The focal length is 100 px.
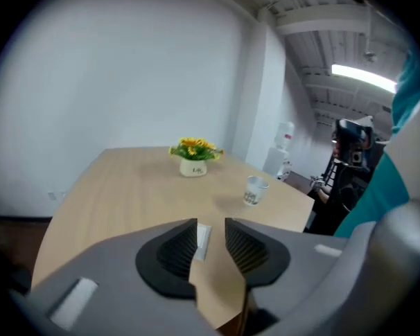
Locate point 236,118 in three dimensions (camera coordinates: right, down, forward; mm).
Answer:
(314, -590, 1150)

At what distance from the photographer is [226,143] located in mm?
1230

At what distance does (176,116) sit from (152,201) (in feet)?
2.49

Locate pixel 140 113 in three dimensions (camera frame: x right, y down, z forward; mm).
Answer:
(-513, -407, 640)

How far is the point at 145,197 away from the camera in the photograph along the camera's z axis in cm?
27.8

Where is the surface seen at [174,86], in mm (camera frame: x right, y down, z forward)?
(-280, -646, 680)

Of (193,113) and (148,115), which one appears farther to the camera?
(193,113)

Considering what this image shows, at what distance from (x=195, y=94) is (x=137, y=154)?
0.68m

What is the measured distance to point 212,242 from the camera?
7.62 inches

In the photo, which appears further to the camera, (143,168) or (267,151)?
(267,151)

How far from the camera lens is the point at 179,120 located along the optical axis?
32.61 inches

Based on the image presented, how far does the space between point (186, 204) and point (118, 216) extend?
0.18 meters

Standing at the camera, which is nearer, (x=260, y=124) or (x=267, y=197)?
(x=267, y=197)

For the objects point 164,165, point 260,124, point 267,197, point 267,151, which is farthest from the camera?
point 267,151

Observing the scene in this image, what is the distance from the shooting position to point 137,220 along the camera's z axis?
202 millimetres

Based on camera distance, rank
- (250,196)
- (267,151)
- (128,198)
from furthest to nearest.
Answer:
(267,151), (250,196), (128,198)

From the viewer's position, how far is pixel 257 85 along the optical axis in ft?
2.92

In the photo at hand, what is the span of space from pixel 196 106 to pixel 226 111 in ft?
1.14

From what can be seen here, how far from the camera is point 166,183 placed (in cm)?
36.1

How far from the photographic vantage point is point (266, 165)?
1.64 meters

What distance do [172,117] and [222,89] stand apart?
57.8 cm

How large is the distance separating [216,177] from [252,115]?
0.92 meters

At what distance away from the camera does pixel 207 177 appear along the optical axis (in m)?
0.46
